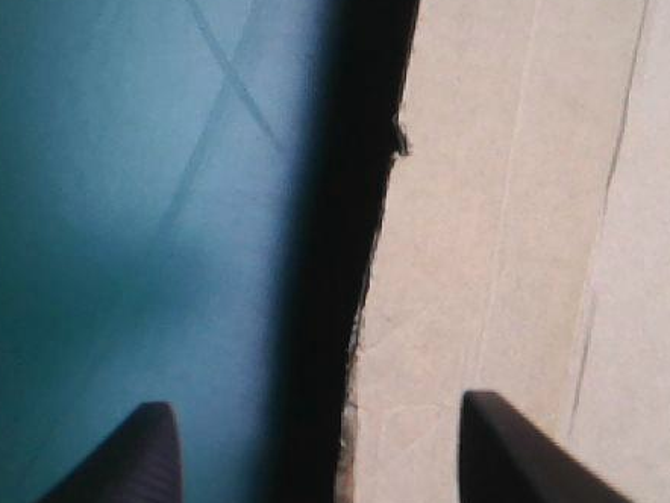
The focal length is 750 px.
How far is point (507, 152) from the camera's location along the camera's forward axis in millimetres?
226

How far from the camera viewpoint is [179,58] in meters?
0.190

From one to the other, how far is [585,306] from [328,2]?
0.419 feet

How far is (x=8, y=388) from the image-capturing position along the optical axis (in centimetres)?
18.4

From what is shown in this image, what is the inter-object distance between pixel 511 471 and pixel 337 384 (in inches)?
4.94

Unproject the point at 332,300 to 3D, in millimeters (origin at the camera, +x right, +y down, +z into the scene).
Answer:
(-1, 14, 213)

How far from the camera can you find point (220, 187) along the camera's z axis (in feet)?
0.650

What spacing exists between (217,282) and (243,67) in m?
0.058

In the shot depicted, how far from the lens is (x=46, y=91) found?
179mm

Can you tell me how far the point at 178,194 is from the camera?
0.637 feet

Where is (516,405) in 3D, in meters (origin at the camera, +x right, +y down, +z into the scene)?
(0.057, 0.049, 0.241)

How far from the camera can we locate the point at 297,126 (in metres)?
0.204

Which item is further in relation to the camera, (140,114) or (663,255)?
(663,255)

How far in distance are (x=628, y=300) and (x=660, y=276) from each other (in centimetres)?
1.5

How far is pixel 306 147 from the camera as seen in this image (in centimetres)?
20.5

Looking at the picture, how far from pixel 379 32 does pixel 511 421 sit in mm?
135

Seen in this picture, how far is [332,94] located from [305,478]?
4.32 inches

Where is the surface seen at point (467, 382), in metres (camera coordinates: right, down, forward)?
(0.040, 0.040, 0.229)

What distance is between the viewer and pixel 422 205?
8.14 inches
